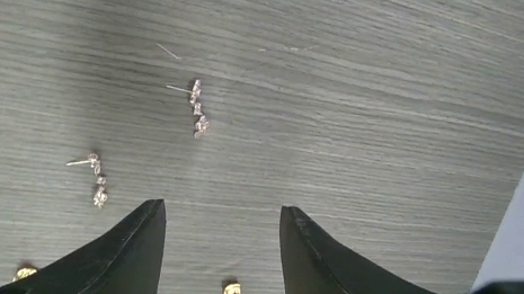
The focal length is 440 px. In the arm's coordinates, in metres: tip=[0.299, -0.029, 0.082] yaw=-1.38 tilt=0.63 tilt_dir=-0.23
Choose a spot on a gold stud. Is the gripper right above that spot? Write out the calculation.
Gold stud: pixel (232, 292)
Going straight down, the gripper lands at: (181, 157)
Gap right in the image ≈ 0.027 m
Gap up in the image ≈ -0.081 m
Image right, in the arm's axes = (cos(yaw), sin(yaw)) = (cos(-1.38), sin(-1.38)) = (0.190, -0.982)
Image up, in the arm's axes = (-sin(yaw), cos(yaw)) = (0.982, 0.190)
Move = gap right × image right + gap up × image up = 0.027 × (0.190, -0.982) + (-0.081) × (0.982, 0.190) = (-0.074, -0.042) m
Target = tip + move = (0.299, -0.029) + (-0.074, -0.042) = (0.225, -0.071) m
Distance to move = √((-0.074)² + (-0.042)²) = 0.085 m
Lined up (within 0.02 m)? 0.085 ≥ 0.02, so no
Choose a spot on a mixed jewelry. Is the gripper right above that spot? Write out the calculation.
Mixed jewelry: pixel (197, 108)
Going straight down, the gripper lands at: (181, 157)
Gap right in the image ≈ 0.007 m
Gap up in the image ≈ 0.023 m
Image right, in the arm's axes = (cos(yaw), sin(yaw)) = (cos(-1.38), sin(-1.38)) = (0.190, -0.982)
Image up, in the arm's axes = (-sin(yaw), cos(yaw)) = (0.982, 0.190)
Move = gap right × image right + gap up × image up = 0.007 × (0.190, -0.982) + 0.023 × (0.982, 0.190) = (0.024, -0.003) m
Target = tip + move = (0.299, -0.029) + (0.024, -0.003) = (0.323, -0.032) m
Distance to move = √(0.024² + (-0.003)²) = 0.024 m
Lined up (within 0.02 m)? 0.024 ≥ 0.02, so no
